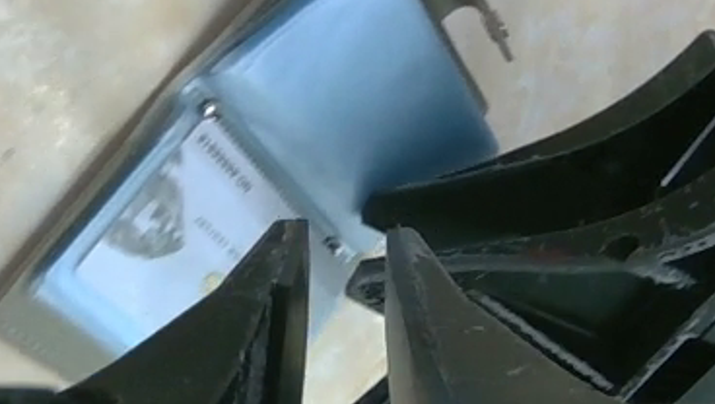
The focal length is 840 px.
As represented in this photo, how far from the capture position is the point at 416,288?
10.9 cm

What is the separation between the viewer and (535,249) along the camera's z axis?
0.23 m

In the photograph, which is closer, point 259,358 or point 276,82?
point 259,358

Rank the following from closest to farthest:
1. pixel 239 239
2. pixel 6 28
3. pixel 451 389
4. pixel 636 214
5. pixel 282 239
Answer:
pixel 451 389 → pixel 282 239 → pixel 6 28 → pixel 636 214 → pixel 239 239

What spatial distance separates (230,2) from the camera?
0.770 ft

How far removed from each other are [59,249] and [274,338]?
0.13 meters

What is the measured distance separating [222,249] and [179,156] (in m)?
0.04

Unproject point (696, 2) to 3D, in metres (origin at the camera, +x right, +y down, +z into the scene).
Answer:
(0.178, -0.105, 0.437)

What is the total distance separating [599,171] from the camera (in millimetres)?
252

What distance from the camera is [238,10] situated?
0.780 feet

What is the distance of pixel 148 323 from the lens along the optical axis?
0.23 meters

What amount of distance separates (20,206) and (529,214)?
0.484ft

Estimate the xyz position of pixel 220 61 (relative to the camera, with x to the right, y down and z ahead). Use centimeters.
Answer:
(-3.8, -3.9, 22.8)

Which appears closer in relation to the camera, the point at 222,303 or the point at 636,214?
the point at 222,303

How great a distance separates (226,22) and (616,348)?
0.472 ft

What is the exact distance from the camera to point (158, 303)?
0.23 meters

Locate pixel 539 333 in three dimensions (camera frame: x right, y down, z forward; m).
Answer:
(0.051, 0.036, 0.240)

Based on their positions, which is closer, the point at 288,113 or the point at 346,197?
the point at 288,113

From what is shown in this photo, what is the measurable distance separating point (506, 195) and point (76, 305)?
0.13 meters

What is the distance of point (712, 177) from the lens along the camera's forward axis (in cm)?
20.8

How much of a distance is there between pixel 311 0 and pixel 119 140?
0.211 ft

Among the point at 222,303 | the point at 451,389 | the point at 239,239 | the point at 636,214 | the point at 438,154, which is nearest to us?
the point at 451,389

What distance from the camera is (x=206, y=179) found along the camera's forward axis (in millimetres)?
230
